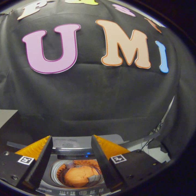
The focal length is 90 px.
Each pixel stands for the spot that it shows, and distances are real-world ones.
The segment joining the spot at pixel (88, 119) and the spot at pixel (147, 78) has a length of 41.1cm.
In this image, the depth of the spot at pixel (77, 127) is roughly 47.0cm.
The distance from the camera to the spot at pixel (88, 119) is 46.1cm.
